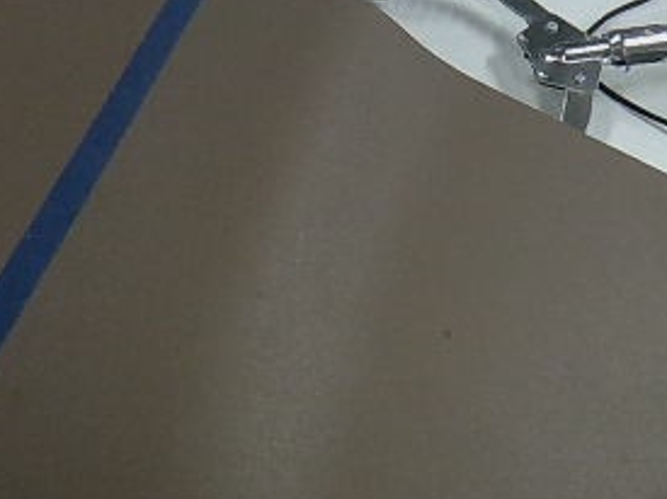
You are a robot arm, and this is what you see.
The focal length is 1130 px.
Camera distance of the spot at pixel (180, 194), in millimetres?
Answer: 358mm
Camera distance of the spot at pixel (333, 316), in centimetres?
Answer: 34.9cm
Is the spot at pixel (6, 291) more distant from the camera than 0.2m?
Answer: yes
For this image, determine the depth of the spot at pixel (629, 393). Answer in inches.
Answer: 14.4in
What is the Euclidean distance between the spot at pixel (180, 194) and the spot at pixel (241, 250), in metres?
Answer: 0.025m
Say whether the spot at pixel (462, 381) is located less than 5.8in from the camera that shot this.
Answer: no
